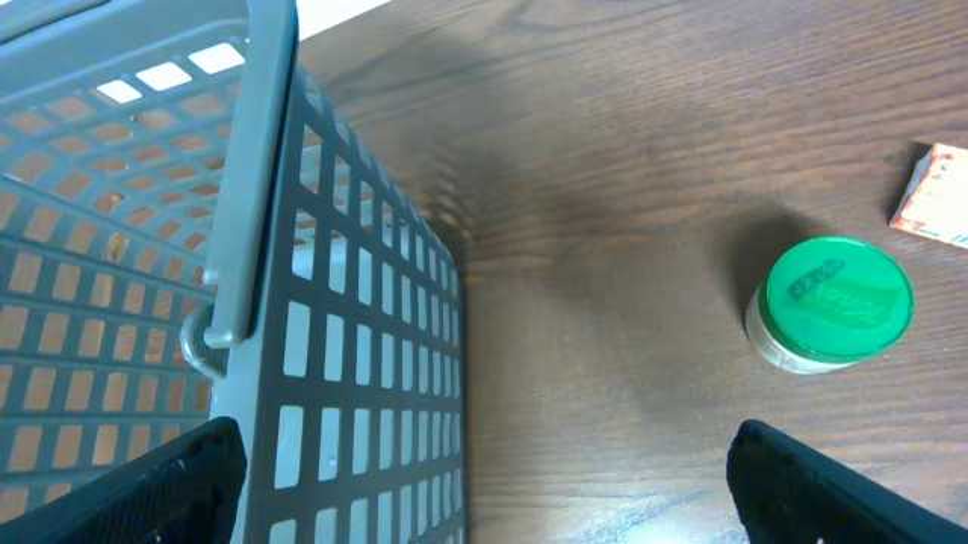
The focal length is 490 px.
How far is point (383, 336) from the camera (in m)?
0.234
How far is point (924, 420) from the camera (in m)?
0.293
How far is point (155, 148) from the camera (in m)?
0.299
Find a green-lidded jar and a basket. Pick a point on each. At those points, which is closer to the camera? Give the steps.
Green-lidded jar: pixel (832, 304), depth ≈ 24.9 cm
Basket: pixel (223, 250), depth ≈ 13.2 cm
Comparison: 13.2 < 24.9
Answer: basket
